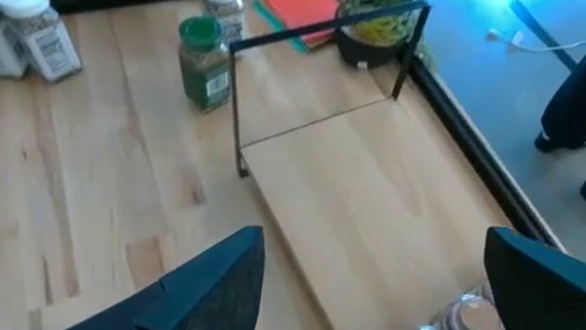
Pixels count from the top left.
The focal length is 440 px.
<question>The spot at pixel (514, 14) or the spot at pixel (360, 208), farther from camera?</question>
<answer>the spot at pixel (514, 14)</answer>
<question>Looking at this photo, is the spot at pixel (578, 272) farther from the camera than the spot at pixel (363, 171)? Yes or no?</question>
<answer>no</answer>
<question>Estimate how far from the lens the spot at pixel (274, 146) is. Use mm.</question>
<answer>467 mm</answer>
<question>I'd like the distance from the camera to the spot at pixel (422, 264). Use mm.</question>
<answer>404 mm</answer>
